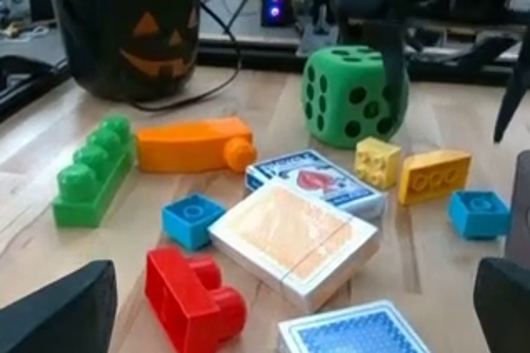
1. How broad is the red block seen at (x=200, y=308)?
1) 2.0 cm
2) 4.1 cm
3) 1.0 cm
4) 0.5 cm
2)
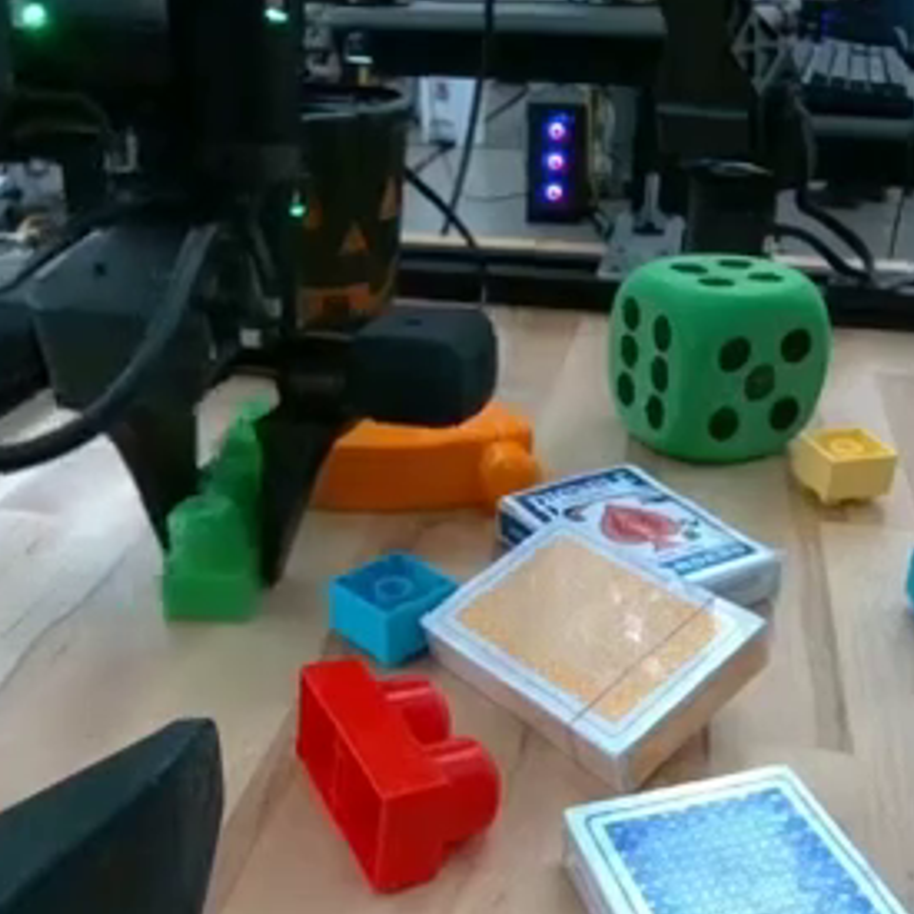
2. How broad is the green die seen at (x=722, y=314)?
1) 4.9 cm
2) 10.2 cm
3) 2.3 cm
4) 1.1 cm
2)
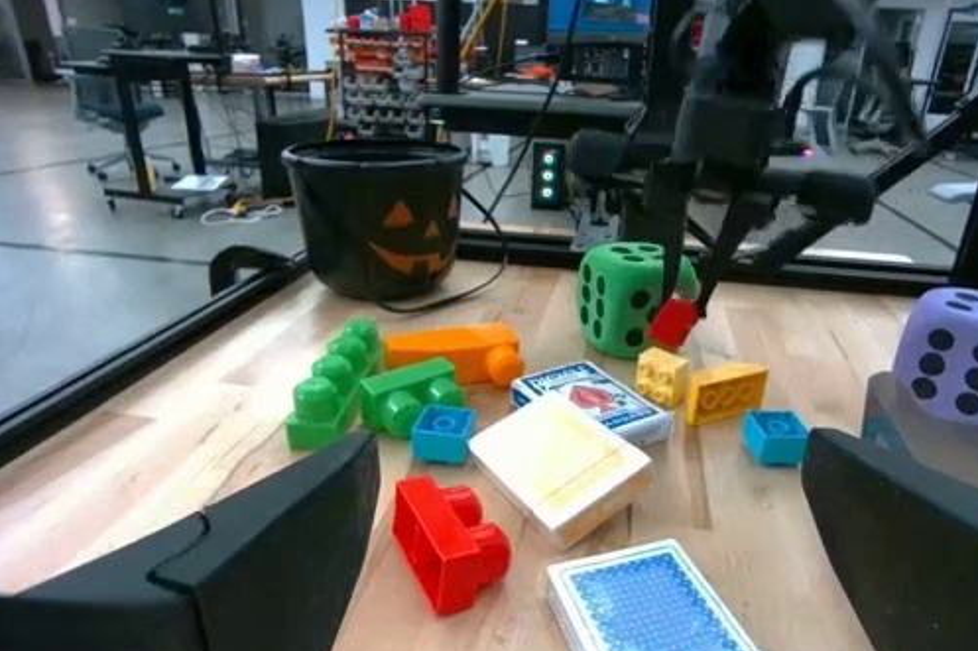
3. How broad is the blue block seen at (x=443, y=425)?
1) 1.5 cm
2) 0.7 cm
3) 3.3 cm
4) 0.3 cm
3)
